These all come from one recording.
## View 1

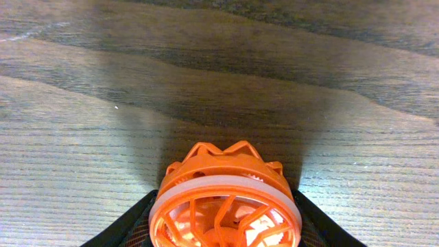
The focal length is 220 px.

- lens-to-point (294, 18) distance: 2.4 in.
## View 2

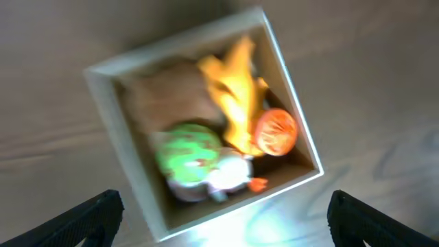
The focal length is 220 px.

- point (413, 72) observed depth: 14.1 in.
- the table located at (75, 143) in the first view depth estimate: 3.4 in.
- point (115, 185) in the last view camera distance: 12.7 in.
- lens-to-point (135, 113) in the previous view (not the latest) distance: 3.1 in.
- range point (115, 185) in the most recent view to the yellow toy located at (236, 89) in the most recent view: 8.8 in.
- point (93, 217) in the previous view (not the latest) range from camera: 4.2 in.
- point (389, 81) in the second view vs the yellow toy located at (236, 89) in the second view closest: The yellow toy located at (236, 89) in the second view.
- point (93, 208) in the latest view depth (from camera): 3.0 in.
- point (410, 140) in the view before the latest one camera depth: 3.1 in.
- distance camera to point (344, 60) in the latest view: 13.8 in.
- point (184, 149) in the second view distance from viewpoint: 9.0 in.
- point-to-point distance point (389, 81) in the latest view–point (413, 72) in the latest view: 1.7 in.
